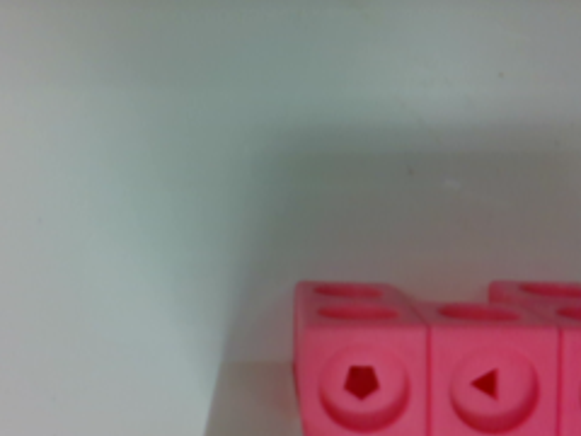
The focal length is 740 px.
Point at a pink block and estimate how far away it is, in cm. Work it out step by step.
Location: (492, 352)
Edges: (432, 377), (555, 377)
Apparent span = 555 − 432 = 123 px
True span ≈ 1.8 cm
Depth = focal length × true span / apparent span = 740 × 1.8 / 123 = 10.8 cm
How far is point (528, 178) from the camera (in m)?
0.147
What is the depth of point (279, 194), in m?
0.147
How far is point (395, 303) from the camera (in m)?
0.125
